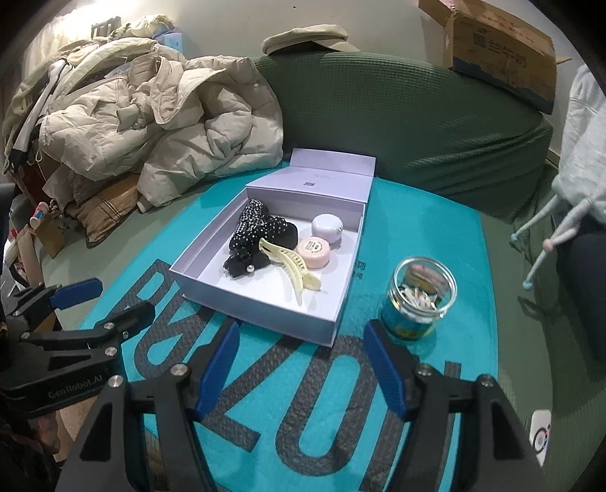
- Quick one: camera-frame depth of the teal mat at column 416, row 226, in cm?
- 39.8 cm
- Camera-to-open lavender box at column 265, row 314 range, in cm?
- 25.6 cm
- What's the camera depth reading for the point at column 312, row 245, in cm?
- 34.4 cm
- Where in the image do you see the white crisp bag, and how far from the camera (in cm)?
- The camera can't see the white crisp bag from here.
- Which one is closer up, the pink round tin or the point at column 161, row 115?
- the pink round tin
